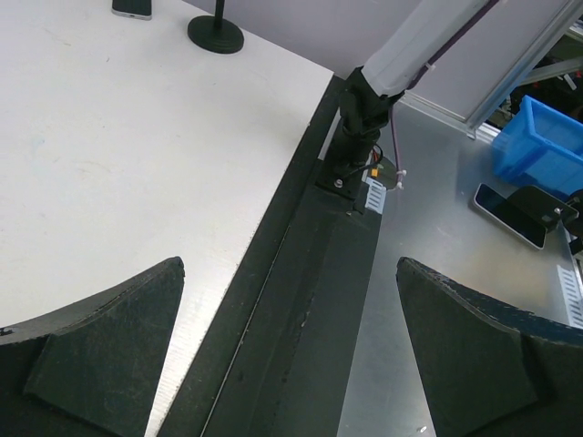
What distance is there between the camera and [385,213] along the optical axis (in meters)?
0.575

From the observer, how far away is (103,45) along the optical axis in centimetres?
59.7

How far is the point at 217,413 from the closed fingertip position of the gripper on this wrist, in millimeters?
267

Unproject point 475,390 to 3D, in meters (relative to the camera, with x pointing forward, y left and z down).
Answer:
(0.085, -0.044, 0.040)

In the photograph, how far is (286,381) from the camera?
0.380 meters

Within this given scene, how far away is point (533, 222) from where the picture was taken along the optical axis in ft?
2.194

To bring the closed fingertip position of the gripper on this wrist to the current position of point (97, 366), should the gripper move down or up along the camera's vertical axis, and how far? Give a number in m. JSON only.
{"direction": "down", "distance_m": 0.017}

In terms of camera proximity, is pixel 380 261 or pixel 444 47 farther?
pixel 380 261

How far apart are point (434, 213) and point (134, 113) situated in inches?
20.09

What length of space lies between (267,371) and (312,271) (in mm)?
140

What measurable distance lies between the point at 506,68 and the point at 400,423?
0.706m

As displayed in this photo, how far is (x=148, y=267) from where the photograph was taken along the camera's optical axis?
0.408 m

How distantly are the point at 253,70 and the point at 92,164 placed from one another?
1.202ft

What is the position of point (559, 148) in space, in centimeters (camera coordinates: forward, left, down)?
(63.7, -48.1, -13.6)

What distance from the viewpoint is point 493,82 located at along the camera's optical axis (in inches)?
29.40

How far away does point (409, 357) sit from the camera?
0.442m

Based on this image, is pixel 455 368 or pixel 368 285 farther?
pixel 368 285

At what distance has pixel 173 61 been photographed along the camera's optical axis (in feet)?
2.067

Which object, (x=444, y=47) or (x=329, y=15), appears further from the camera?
(x=329, y=15)

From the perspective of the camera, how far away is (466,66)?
0.738 m

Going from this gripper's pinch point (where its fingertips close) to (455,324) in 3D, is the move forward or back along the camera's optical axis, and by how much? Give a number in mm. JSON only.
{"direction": "back", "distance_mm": 55}

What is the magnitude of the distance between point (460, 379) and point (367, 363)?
0.353 meters

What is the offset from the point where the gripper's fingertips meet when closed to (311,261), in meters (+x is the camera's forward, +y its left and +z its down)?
(0.327, -0.026, 0.033)

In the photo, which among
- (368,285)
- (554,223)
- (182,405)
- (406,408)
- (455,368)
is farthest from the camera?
(554,223)

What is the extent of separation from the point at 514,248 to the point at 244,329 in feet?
1.641

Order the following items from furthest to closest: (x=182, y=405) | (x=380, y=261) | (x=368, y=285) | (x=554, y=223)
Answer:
(x=554, y=223) > (x=380, y=261) > (x=368, y=285) > (x=182, y=405)

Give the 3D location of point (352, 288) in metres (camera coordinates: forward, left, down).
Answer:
(0.471, -0.079, 0.084)
